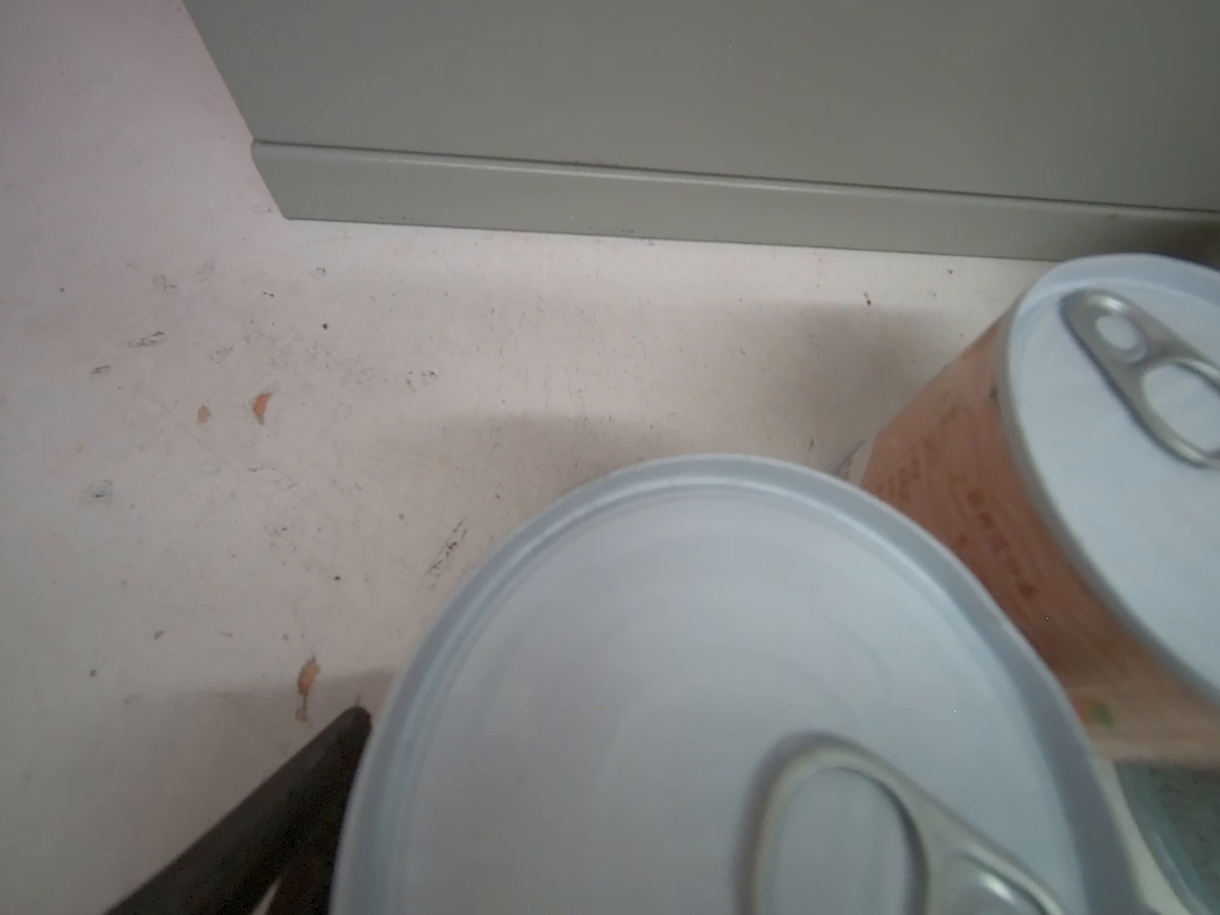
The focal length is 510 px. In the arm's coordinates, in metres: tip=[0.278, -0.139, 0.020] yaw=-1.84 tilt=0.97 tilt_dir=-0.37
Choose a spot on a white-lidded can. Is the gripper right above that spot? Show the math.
White-lidded can: at (675, 673)
Spot straight below the gripper: (617, 744)
Offset right in the picture ≈ -0.001 m
Offset up in the picture ≈ 0.006 m
Picture right, in the arm's axes = (cos(yaw), sin(yaw)) = (cos(-1.84), sin(-1.84)) = (-0.266, -0.964)
Picture up, in the arm's axes = (-sin(yaw), cos(yaw)) = (0.964, -0.266)
Move = offset right × picture right + offset up × picture up = -0.001 × (-0.266, -0.964) + 0.006 × (0.964, -0.266) = (0.006, -0.001) m
Target = tip + move = (0.278, -0.139) + (0.006, -0.001) = (0.284, -0.140) m
Distance to move = √(0.006² + (-0.001)²) = 0.006 m
Lined up (within 0.02 m)? 0.006 < 0.02, so yes
